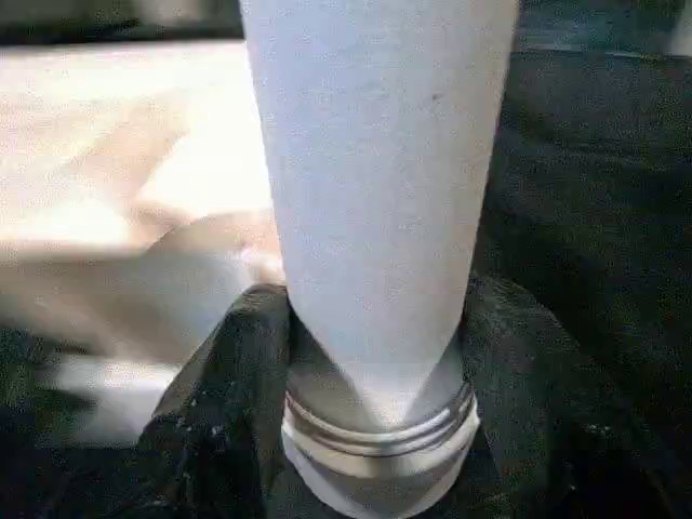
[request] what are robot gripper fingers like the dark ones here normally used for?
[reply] they're used for grabbing and holding things.
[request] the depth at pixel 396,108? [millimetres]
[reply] 60
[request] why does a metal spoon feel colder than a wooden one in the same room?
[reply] metal conducts heat away from your hand faster than wood does.
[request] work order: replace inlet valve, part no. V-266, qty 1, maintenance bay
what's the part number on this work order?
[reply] it's V-266
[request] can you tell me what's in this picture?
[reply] a smooth whitish cylinder with a ringed end sits between two black gripper fingers, with a bright, blurry patch on the left and a dark area on the right.
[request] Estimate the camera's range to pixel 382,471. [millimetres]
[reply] 102
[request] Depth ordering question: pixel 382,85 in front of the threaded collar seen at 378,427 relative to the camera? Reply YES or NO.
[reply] YES
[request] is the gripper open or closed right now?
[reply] it's partly open, with its fingers on either side of a pale cylinder.
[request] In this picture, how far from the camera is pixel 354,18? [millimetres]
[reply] 55
